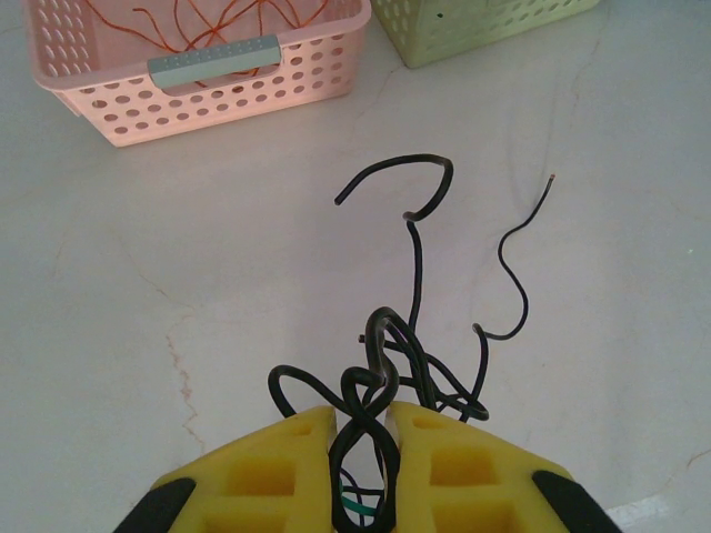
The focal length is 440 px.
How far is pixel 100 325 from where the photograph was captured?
0.296 m

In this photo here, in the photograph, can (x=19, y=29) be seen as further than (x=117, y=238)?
Yes

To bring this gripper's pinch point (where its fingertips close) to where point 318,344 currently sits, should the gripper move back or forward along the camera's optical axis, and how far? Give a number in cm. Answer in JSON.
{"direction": "forward", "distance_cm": 20.4}

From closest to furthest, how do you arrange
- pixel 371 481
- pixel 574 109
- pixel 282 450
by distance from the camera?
pixel 282 450 < pixel 371 481 < pixel 574 109

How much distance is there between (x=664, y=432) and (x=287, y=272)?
10.94 inches

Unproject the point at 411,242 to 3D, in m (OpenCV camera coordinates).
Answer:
(0.041, -0.017, 0.321)

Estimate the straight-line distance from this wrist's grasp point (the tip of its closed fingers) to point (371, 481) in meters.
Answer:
0.207

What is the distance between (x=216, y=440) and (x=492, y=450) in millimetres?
249

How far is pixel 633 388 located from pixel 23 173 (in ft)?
1.535

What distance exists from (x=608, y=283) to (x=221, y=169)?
0.301 meters

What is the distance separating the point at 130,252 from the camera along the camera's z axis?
311 millimetres

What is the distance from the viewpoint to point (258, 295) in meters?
0.306

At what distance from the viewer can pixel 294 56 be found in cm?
28.9

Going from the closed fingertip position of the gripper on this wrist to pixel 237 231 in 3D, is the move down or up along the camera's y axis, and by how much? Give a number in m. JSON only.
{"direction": "up", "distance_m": 0.060}

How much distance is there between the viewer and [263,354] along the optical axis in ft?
0.965

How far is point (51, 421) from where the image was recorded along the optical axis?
277 mm

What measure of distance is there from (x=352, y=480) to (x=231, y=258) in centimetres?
17.0

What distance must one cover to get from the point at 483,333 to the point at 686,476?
15.7 cm

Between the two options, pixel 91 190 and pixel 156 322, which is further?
pixel 91 190

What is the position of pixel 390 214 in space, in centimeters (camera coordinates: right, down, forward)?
(2.6, -3.8, 32.7)

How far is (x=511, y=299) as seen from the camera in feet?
1.023

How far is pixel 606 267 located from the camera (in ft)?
1.055

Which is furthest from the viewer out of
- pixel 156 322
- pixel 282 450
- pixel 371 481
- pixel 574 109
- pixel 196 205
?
pixel 574 109

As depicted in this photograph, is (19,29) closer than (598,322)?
No

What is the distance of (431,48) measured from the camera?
1.140ft

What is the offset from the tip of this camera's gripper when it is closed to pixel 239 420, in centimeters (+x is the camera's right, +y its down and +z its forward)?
(-7.7, 6.5, 18.8)

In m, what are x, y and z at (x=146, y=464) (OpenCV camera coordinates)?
(-0.132, 0.125, 0.272)
